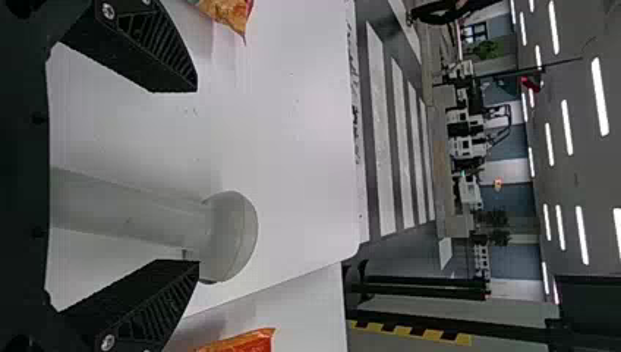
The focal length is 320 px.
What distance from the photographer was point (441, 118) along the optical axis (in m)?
7.19

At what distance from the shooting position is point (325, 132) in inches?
20.22

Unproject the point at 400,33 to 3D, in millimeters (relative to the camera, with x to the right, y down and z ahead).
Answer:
(1299, -2163, 4839)

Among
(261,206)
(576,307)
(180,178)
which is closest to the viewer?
(180,178)

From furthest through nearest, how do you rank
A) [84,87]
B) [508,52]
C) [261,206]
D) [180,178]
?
1. [508,52]
2. [261,206]
3. [180,178]
4. [84,87]

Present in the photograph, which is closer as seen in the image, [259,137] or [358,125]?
[259,137]

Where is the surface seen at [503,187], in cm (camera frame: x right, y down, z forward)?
(792.4, 52.4, 1336.3)

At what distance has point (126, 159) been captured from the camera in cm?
22.9

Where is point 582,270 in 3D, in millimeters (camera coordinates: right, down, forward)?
(6021, 2168, 7121)

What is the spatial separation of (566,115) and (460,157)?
2.52 meters

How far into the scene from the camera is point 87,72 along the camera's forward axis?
212 mm

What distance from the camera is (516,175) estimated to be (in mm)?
13186

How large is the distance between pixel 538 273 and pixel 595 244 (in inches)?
291.88

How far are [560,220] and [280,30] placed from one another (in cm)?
1077.4

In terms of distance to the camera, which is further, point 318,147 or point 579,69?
point 579,69

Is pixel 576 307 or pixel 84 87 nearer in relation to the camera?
pixel 84 87

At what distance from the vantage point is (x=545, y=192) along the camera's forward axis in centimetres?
1035.6

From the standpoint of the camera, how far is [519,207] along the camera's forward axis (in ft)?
42.47

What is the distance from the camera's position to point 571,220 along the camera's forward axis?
24.912 ft

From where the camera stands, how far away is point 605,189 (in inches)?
207.63

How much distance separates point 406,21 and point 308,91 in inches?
221.58

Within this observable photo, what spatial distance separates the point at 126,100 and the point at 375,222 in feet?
9.56

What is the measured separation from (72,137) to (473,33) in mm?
15920
